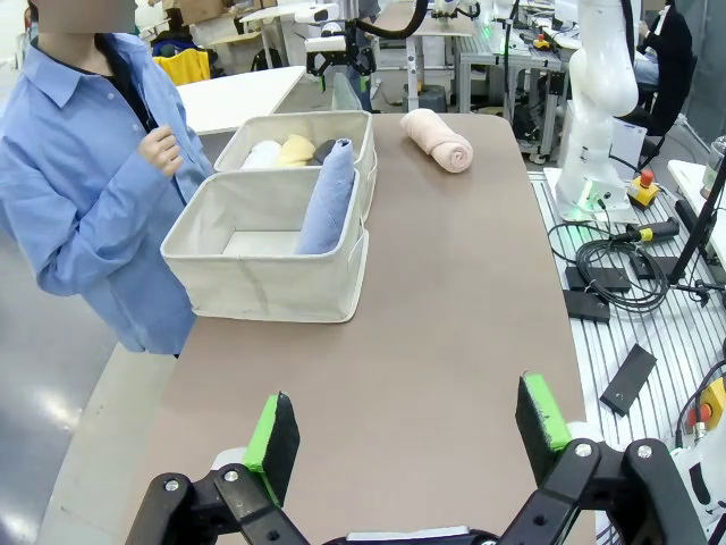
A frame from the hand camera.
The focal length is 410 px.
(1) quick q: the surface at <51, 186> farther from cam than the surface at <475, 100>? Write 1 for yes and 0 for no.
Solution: 0
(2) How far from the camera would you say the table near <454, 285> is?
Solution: around 65 cm
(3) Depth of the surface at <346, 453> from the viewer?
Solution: around 48 cm
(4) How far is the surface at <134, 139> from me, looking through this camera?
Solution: around 61 cm
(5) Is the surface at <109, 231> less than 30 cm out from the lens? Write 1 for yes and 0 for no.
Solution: 0
